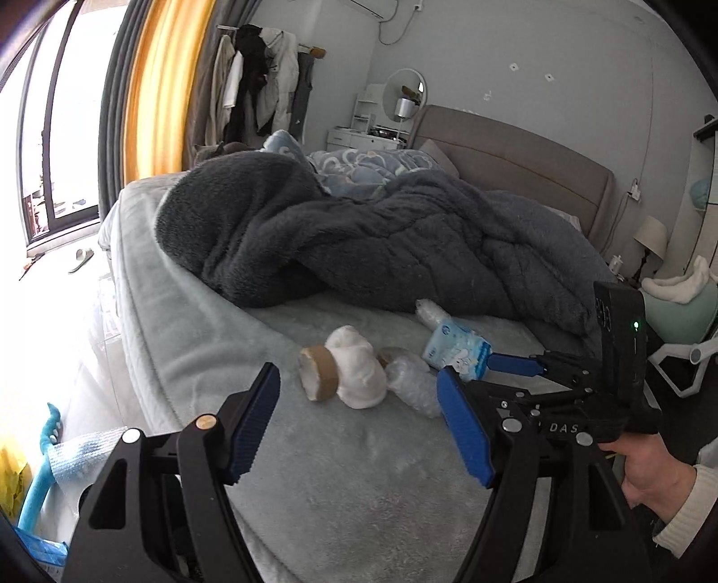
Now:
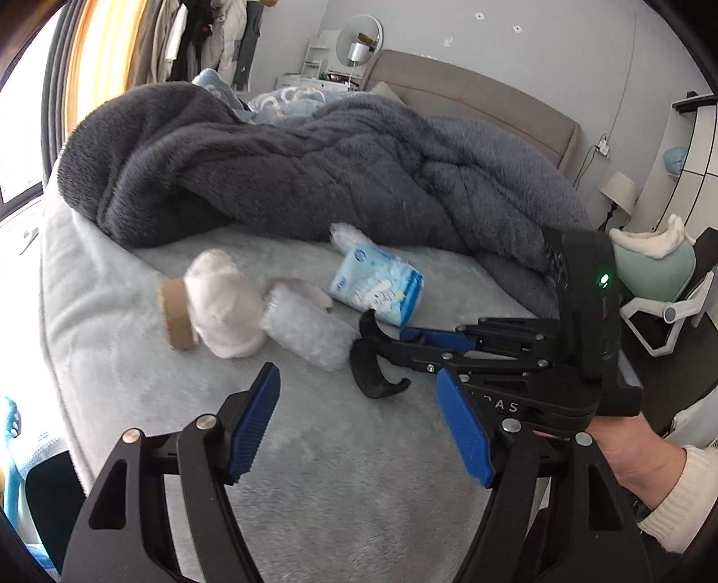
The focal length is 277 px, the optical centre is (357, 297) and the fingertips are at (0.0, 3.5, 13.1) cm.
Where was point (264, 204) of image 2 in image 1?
[368, 283]
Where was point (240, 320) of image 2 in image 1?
[376, 383]
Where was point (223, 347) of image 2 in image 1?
[359, 401]
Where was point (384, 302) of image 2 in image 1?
[463, 367]
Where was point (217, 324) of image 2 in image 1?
[362, 385]
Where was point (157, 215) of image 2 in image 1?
[273, 283]
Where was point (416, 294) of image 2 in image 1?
[486, 360]
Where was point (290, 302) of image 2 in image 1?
[412, 370]
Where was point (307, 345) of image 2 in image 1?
[421, 400]
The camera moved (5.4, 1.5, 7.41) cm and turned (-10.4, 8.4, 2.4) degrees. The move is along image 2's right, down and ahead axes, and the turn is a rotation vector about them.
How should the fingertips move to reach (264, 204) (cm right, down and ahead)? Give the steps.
Same point in image 1: (368, 283)
Lens distortion: too large to triangulate
Depth by eye ≈ 25.4 cm
Right of the camera ≈ -9.2 cm
Down from the camera ≈ -9.3 cm
Offset = (right, down, depth) - fingertips = (-9.2, -9.3, 25.4) - (0.0, 3.5, 13.1) = (-9.2, -12.8, 12.3) cm
Between the fingers? no
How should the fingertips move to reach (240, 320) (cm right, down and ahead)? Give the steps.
Same point in image 1: (376, 383)
Lens distortion: too large to triangulate
Depth by eye ≈ 15.1 cm
Right of the camera ≈ -6.8 cm
Down from the camera ≈ 1.4 cm
Offset = (right, down, depth) - fingertips = (-6.8, 1.4, 15.1) - (0.0, 3.5, 13.1) = (-6.8, -2.1, 2.0) cm
Between the fingers? no
